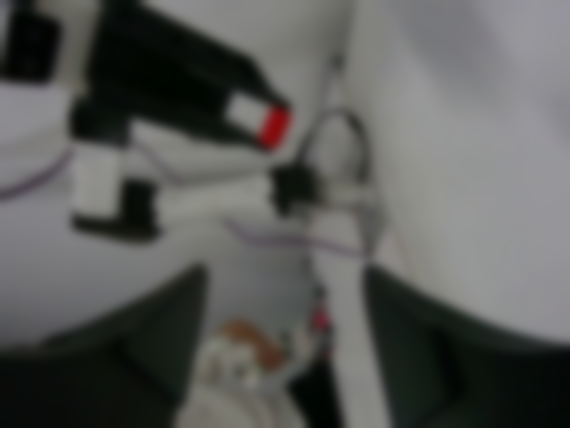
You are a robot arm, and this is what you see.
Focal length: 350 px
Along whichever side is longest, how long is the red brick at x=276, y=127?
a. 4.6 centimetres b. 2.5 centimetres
b.
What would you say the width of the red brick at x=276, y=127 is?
1.5 centimetres
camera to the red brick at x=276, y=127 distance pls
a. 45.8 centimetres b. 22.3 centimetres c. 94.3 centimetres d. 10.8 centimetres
b.
